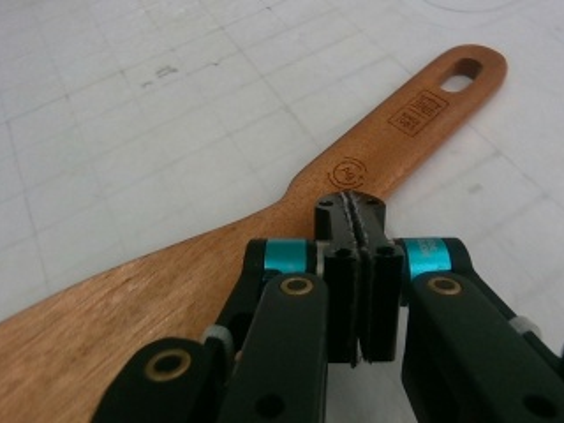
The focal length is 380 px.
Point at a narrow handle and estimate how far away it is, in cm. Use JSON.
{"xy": [376, 155], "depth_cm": 10.6}
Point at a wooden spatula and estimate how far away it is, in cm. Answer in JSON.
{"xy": [32, 372], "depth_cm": 8.6}
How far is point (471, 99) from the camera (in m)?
0.128
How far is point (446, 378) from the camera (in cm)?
5.5
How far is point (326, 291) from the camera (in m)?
0.064
